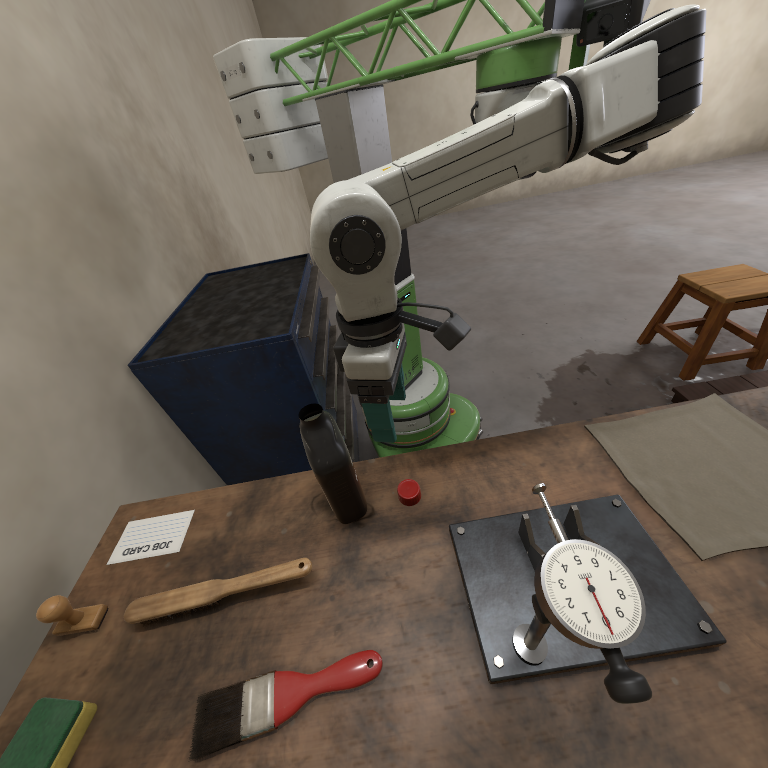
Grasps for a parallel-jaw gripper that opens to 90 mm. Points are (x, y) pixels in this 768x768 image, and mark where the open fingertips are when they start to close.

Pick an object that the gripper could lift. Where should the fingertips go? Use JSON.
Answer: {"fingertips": [[224, 614], [230, 576]]}

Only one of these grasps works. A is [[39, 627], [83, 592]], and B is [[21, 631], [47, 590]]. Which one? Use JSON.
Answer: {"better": "A", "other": "misses"}

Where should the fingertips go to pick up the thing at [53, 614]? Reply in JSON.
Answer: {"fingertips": [[49, 634], [73, 592]]}

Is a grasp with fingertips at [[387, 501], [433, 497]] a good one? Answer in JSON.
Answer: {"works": true}

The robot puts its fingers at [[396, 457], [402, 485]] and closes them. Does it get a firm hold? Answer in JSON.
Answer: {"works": false, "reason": "finger_hits_object"}

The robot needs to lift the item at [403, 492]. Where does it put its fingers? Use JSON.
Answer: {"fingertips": [[393, 498], [426, 491]]}

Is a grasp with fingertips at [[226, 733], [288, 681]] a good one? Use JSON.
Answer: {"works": false, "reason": "too_narrow"}

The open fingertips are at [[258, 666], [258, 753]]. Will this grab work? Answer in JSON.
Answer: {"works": true}

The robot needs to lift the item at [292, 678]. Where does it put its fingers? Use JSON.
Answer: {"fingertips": [[291, 658], [293, 734]]}

